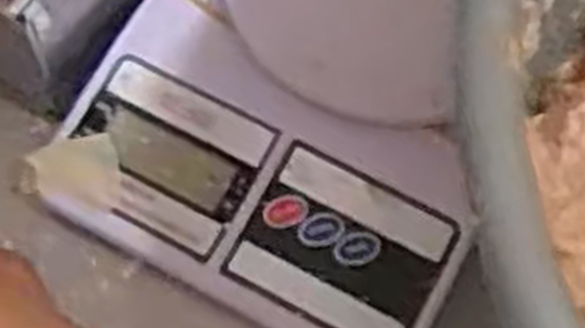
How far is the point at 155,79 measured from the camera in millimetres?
435

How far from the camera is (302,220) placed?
1.369ft

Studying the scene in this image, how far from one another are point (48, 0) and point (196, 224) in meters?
0.11

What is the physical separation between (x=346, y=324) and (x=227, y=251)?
0.161ft

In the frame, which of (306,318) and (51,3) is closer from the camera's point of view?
(306,318)

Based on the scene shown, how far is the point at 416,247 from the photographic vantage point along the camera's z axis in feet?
1.35

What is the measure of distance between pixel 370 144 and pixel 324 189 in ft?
0.08

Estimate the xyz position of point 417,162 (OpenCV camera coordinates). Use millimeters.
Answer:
(45, -1, 419)

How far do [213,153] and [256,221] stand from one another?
0.098 ft

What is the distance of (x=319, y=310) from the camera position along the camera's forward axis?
409mm

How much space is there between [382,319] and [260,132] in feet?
0.26

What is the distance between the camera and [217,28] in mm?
441

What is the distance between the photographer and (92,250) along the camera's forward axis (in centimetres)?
42.9

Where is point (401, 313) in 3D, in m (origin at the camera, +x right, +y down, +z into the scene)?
(0.038, 0.052, 0.404)

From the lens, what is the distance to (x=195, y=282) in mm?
415

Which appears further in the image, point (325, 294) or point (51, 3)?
point (51, 3)

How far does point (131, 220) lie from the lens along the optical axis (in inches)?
16.50

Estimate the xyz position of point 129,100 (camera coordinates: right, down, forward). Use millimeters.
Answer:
(-61, -24, 434)

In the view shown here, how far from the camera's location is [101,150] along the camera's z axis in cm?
42.6
